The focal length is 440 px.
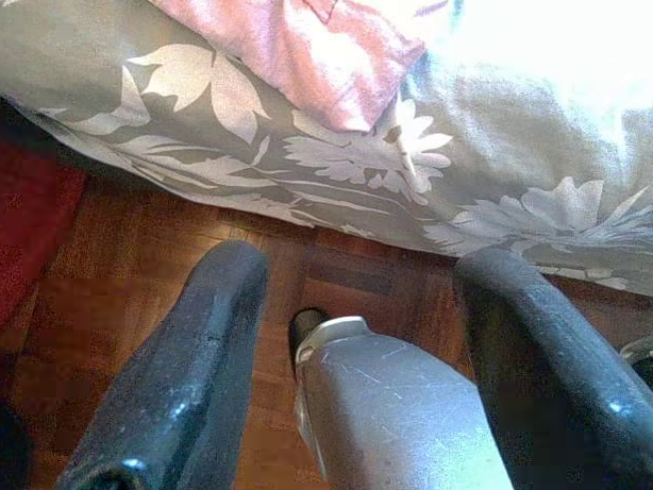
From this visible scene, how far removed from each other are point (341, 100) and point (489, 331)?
16.0 centimetres

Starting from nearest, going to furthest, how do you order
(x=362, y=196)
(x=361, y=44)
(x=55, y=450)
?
1. (x=361, y=44)
2. (x=362, y=196)
3. (x=55, y=450)

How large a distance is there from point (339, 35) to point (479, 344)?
0.548 feet

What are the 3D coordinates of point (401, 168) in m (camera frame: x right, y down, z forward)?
(0.046, -0.048, 0.266)

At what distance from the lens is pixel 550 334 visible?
66 mm

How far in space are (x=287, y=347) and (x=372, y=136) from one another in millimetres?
467

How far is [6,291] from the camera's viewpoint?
1.875 ft

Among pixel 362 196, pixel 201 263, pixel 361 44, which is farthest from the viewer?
pixel 362 196

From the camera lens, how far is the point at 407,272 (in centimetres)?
65.3

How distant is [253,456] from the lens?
638mm

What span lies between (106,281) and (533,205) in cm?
60.2

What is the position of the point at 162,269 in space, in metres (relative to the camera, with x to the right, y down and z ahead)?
(-0.251, 0.037, 0.648)

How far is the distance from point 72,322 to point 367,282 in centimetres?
45.0

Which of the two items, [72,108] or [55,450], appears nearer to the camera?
[72,108]

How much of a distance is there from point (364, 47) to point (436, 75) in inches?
1.97

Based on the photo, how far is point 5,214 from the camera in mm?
504

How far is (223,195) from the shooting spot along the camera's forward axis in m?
0.38

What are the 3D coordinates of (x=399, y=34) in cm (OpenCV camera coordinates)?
(3.4, -10.1, 20.2)

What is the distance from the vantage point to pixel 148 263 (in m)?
0.65

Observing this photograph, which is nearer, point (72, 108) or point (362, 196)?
point (72, 108)

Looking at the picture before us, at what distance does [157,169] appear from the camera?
0.34 metres

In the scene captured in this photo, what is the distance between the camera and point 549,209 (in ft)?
0.93

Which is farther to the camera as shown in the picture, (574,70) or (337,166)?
(337,166)
